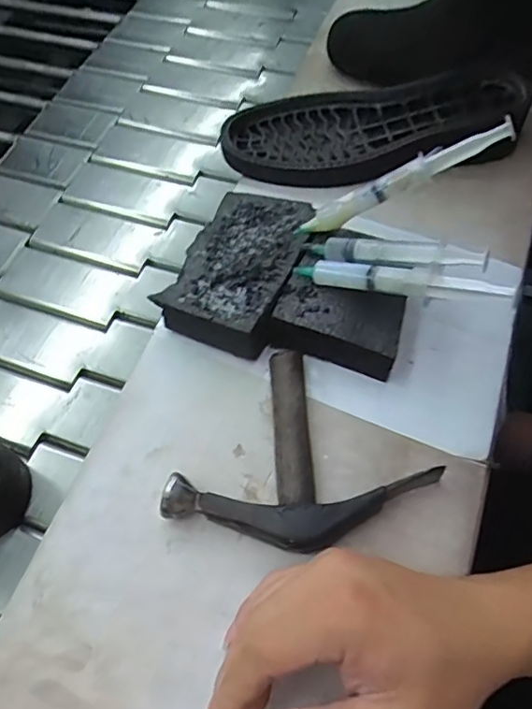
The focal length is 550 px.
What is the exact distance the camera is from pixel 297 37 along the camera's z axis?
719 millimetres

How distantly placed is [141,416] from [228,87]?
473mm

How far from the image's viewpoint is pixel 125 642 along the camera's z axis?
0.302 m

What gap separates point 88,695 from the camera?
290 millimetres

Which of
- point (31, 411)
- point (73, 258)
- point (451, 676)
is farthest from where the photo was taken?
point (73, 258)

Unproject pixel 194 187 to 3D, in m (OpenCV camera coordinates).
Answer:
(-0.074, -0.172, 0.584)

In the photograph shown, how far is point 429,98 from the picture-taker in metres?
0.501

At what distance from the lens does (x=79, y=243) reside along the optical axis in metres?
0.548

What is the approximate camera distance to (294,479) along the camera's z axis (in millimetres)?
333

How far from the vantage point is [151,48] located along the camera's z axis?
2.381 ft

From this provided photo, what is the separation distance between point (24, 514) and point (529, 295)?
1.105 meters

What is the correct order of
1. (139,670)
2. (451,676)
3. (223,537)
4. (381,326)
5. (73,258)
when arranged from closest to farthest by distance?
(451,676) → (139,670) → (223,537) → (381,326) → (73,258)

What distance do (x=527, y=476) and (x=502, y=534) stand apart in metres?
0.093

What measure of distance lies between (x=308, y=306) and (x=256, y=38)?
1.695 feet

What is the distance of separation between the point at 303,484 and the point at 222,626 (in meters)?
0.093

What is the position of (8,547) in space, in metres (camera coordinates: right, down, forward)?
(-0.186, 0.140, 0.391)

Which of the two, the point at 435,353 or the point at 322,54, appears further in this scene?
the point at 322,54

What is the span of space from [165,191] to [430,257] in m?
0.315

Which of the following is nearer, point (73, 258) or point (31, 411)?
point (31, 411)

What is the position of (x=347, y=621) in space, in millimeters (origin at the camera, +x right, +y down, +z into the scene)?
(35, 114, 230)

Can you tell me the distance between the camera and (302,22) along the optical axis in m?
0.743

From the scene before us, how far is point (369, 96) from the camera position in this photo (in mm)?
519

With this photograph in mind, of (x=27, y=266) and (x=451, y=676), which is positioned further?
(x=27, y=266)
